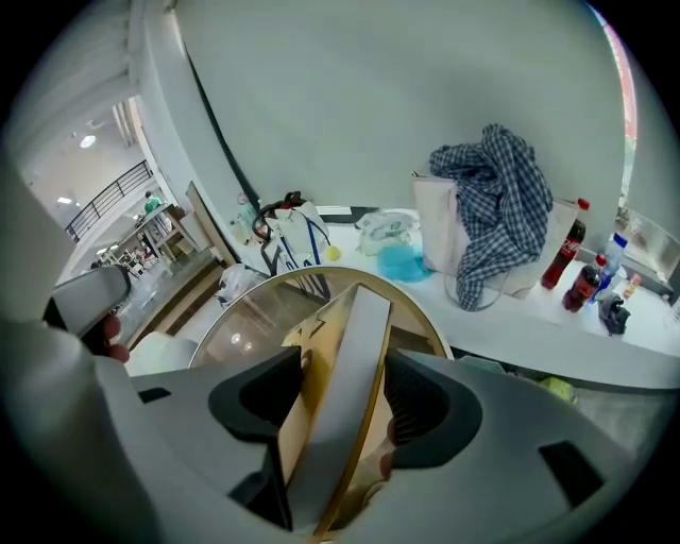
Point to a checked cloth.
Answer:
(499, 201)

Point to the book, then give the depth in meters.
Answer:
(340,393), 0.074 meters

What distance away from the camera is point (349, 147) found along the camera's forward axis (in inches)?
17.45

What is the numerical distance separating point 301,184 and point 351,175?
29.6cm

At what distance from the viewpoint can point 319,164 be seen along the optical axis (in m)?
0.559

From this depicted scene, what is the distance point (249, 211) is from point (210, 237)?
1.060m

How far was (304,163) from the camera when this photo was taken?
59.8 centimetres

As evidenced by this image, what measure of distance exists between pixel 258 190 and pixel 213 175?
1.122 ft

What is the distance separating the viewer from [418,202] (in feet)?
1.147

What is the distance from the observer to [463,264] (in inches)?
10.86

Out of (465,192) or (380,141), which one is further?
(380,141)

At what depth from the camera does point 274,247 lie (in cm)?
83.9

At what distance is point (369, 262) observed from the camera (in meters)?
0.514

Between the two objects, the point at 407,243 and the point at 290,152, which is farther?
the point at 290,152

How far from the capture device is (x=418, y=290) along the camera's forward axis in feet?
1.268

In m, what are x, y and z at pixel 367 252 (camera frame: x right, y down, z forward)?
(0.099, -0.059, 0.520)

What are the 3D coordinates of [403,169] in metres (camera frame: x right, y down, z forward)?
(0.190, -0.290, 0.397)

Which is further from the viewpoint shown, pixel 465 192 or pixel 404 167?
pixel 404 167

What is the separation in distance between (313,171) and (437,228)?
0.530 meters
